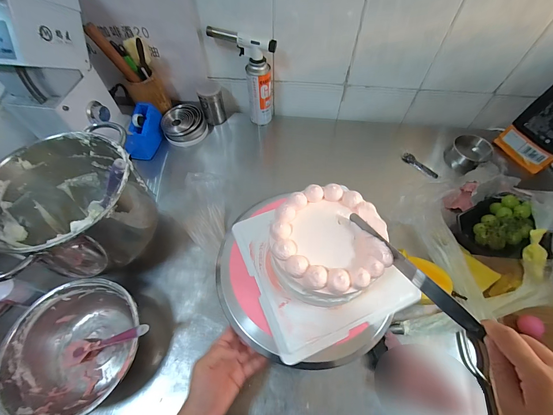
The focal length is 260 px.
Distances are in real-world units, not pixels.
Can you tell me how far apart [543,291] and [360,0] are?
677 millimetres

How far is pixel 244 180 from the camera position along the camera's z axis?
3.228 feet

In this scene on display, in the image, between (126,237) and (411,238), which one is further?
(411,238)

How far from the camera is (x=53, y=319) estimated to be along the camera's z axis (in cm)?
47.5

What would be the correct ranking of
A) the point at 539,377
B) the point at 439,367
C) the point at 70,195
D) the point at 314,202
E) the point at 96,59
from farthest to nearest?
the point at 96,59 → the point at 70,195 → the point at 439,367 → the point at 314,202 → the point at 539,377

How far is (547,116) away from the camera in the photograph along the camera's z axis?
24.60 inches

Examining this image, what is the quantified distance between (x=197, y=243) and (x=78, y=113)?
0.404m

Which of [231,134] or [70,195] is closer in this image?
[70,195]

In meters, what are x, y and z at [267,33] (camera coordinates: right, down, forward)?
(-0.021, -0.420, 0.635)

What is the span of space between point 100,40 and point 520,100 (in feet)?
3.456

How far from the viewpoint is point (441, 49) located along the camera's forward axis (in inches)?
24.78

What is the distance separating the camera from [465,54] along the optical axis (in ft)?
2.092

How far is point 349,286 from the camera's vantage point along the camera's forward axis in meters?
0.314

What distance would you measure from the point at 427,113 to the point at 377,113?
0.483ft

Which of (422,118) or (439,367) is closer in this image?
(439,367)

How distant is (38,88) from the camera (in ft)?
1.759

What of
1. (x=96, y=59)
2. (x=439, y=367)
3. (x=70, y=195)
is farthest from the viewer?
(x=96, y=59)

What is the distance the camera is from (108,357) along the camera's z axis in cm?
48.0

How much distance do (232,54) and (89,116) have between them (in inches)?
15.21

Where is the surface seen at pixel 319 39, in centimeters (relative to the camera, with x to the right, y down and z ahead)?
(10.6, -41.1, 64.6)

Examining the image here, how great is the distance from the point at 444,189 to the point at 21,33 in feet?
2.759

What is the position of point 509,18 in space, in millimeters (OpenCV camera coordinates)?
(505, -408, 569)

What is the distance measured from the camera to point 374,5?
22.28 inches
